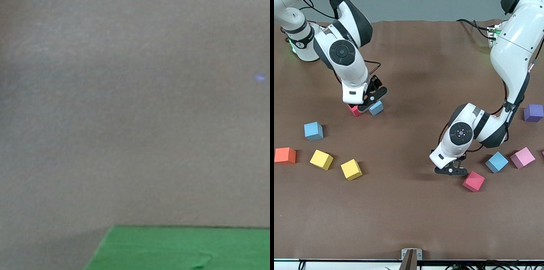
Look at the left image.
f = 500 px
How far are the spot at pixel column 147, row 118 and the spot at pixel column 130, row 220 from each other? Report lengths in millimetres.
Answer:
33
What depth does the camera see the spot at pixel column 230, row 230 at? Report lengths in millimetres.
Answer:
157
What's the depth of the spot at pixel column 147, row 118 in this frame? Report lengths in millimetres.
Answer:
158
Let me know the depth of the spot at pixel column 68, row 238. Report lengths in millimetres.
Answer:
170
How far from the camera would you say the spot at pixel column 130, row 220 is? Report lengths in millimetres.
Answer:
165
